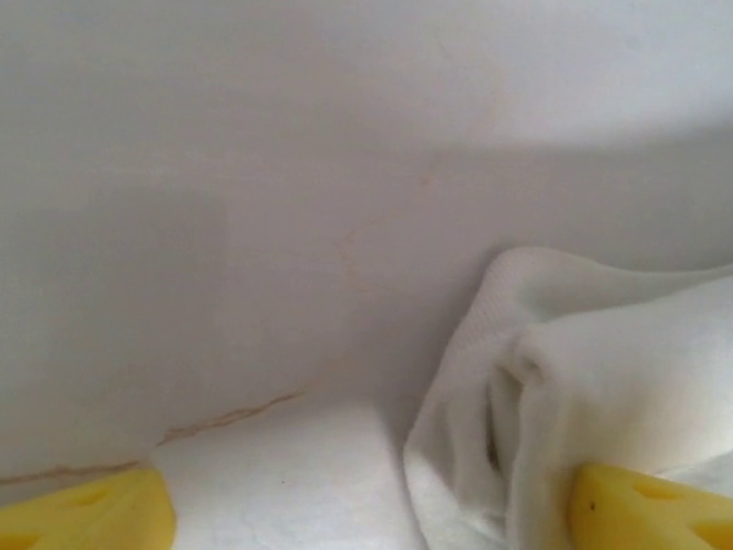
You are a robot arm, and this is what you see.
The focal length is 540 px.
From the viewpoint of this photo, the spot at pixel x=55, y=220 is 8.4 cm away.
The camera sees the spot at pixel x=292, y=448 at a depth of 10.1 cm.
The distance from the camera to the spot at pixel x=312, y=26 is 9.9 cm.
Along the camera's viewing axis, the spot at pixel x=107, y=363 is 8.8 cm out.
